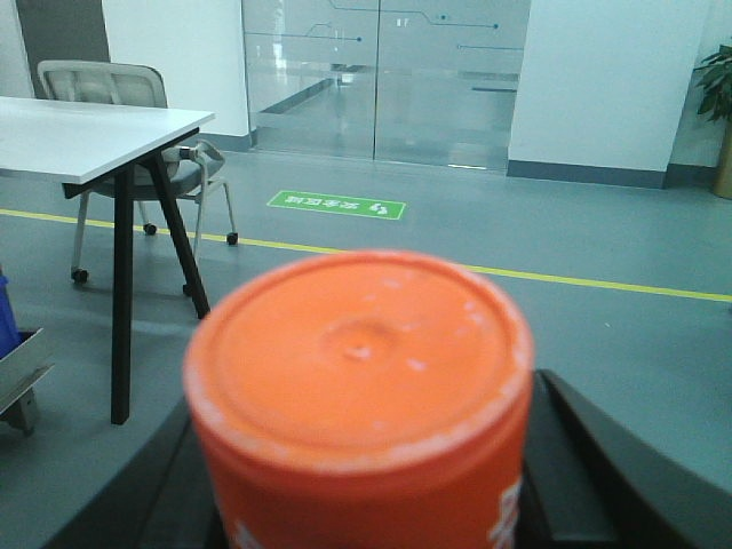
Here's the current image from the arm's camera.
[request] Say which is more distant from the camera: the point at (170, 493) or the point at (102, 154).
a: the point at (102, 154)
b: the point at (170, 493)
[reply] a
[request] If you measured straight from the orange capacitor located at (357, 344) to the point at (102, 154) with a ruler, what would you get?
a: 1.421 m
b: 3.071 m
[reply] a
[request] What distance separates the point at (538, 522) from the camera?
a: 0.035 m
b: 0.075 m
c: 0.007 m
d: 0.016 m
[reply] b
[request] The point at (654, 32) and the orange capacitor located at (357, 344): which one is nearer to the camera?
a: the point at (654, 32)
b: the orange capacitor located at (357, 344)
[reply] b
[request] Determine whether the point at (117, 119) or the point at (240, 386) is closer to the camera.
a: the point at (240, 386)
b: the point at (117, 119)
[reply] a
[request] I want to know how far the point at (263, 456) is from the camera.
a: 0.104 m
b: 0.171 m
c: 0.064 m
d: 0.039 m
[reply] c
